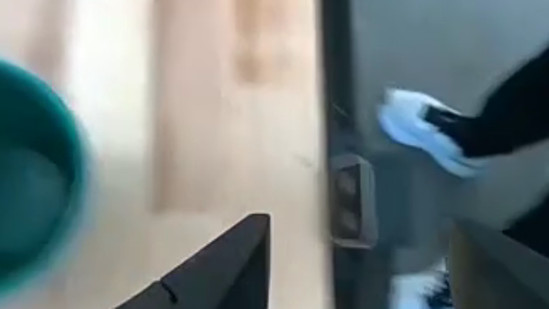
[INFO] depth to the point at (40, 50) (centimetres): 27.3
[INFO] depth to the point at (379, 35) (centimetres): 120.5
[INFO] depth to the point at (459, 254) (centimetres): 9.9
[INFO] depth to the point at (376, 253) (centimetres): 25.5
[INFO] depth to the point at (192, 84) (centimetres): 28.8
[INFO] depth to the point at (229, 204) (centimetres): 28.4
